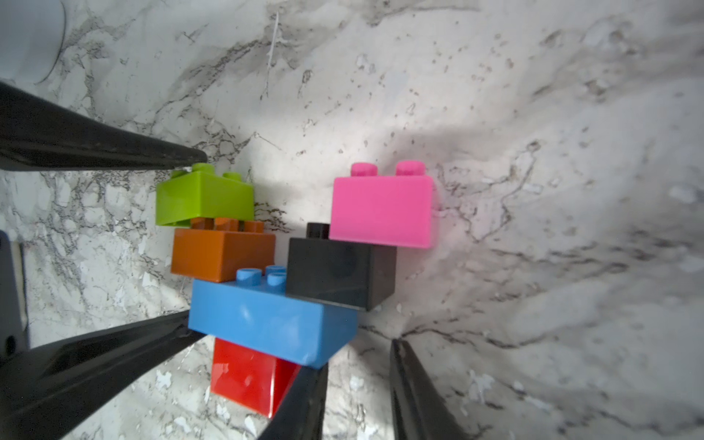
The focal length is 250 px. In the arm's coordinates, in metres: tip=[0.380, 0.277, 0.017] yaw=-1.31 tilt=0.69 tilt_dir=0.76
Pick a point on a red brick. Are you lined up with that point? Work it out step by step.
Red brick: pixel (248, 377)
Where the gripper would land if lowered straight down: (364, 350)
Error right in the picture ≈ -0.039 m
Error up in the picture ≈ -0.006 m
Picture right, in the arm's axes = (cos(yaw), sin(yaw)) = (cos(-1.31), sin(-1.31)) = (0.258, -0.966)
Picture up, in the arm's axes = (-sin(yaw), cos(yaw)) = (0.966, 0.258)
Move = error right × picture right + error up × picture up = -0.039 × (0.258, -0.966) + (-0.006) × (0.966, 0.258) = (-0.016, 0.036) m
Target = tip + move = (0.380, 0.277) + (-0.016, 0.036) = (0.364, 0.313) m
Distance to move = √((-0.016)² + 0.036²) = 0.039 m
Lined up (within 0.02 m)? 0.039 ≥ 0.02, so no
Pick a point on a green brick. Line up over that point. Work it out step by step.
Green brick: pixel (202, 198)
Where the gripper would land if lowered straight down: (364, 350)
Error right in the picture ≈ -0.064 m
Error up in the picture ≈ 0.059 m
Picture right, in the arm's axes = (cos(yaw), sin(yaw)) = (cos(-1.31), sin(-1.31)) = (0.258, -0.966)
Picture up, in the arm's axes = (-sin(yaw), cos(yaw)) = (0.966, 0.258)
Move = error right × picture right + error up × picture up = -0.064 × (0.258, -0.966) + 0.059 × (0.966, 0.258) = (0.040, 0.077) m
Target = tip + move = (0.380, 0.277) + (0.040, 0.077) = (0.420, 0.354) m
Distance to move = √(0.040² + 0.077²) = 0.087 m
Lined up already (within 0.02 m)? 0.087 ≥ 0.02, so no
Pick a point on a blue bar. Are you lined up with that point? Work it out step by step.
Blue bar: pixel (267, 323)
Where the gripper would land if lowered straight down: (364, 350)
Error right in the picture ≈ -0.024 m
Error up in the picture ≈ 0.015 m
Picture right, in the arm's axes = (cos(yaw), sin(yaw)) = (cos(-1.31), sin(-1.31)) = (0.258, -0.966)
Picture up, in the arm's axes = (-sin(yaw), cos(yaw)) = (0.966, 0.258)
Move = error right × picture right + error up × picture up = -0.024 × (0.258, -0.966) + 0.015 × (0.966, 0.258) = (0.008, 0.027) m
Target = tip + move = (0.380, 0.277) + (0.008, 0.027) = (0.388, 0.304) m
Distance to move = √(0.008² + 0.027²) = 0.028 m
Lined up (within 0.02 m)? 0.028 ≥ 0.02, so no
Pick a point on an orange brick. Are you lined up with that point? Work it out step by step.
Orange brick: pixel (217, 251)
Where the gripper would land if lowered straight down: (364, 350)
Error right in the picture ≈ -0.052 m
Error up in the picture ≈ 0.038 m
Picture right, in the arm's axes = (cos(yaw), sin(yaw)) = (cos(-1.31), sin(-1.31)) = (0.258, -0.966)
Picture up, in the arm's axes = (-sin(yaw), cos(yaw)) = (0.966, 0.258)
Move = error right × picture right + error up × picture up = -0.052 × (0.258, -0.966) + 0.038 × (0.966, 0.258) = (0.023, 0.060) m
Target = tip + move = (0.380, 0.277) + (0.023, 0.060) = (0.403, 0.337) m
Distance to move = √(0.023² + 0.060²) = 0.064 m
Lined up (within 0.02 m)? 0.064 ≥ 0.02, so no
